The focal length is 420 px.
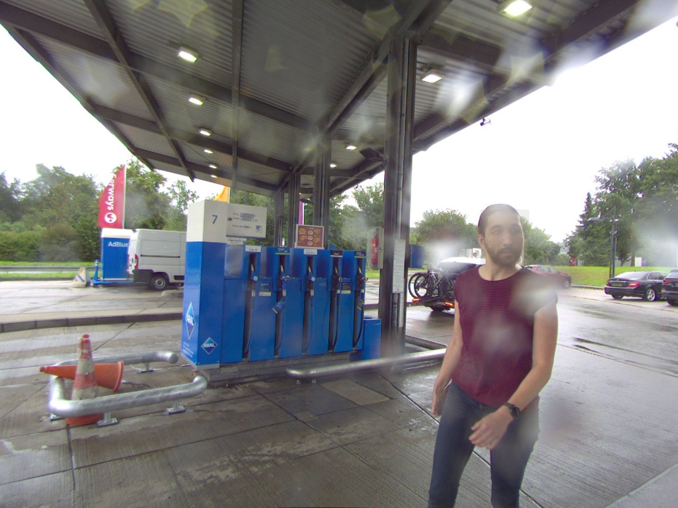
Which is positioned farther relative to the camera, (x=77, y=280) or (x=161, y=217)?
(x=161, y=217)

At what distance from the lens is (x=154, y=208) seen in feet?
136

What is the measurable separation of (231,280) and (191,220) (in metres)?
0.78

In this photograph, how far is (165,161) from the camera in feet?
73.8

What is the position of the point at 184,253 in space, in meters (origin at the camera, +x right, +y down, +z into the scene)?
(-1.88, -0.01, 5.01)

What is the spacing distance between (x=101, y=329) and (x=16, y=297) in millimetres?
7272

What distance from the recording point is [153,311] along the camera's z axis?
9074mm

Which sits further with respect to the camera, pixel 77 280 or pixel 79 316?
pixel 77 280

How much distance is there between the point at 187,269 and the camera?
15.9 feet

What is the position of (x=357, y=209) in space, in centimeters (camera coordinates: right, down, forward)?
(284, -672, 6530)

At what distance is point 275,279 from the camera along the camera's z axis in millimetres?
5126

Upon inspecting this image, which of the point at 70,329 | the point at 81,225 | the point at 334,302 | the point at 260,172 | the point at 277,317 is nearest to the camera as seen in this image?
the point at 277,317

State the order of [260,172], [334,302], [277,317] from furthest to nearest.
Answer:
[260,172] → [334,302] → [277,317]

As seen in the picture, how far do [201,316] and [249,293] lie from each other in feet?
2.02

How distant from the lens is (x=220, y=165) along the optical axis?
21168mm

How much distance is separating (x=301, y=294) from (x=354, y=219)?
197 feet

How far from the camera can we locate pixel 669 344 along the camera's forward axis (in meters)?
8.02

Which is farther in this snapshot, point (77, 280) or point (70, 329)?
point (77, 280)

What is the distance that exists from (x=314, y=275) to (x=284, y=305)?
0.64 meters

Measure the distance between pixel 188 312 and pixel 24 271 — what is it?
22.5 m

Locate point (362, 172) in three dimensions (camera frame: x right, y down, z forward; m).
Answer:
(1.07, -3.71, 19.89)

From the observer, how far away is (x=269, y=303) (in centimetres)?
500

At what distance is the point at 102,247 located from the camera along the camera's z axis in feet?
59.4
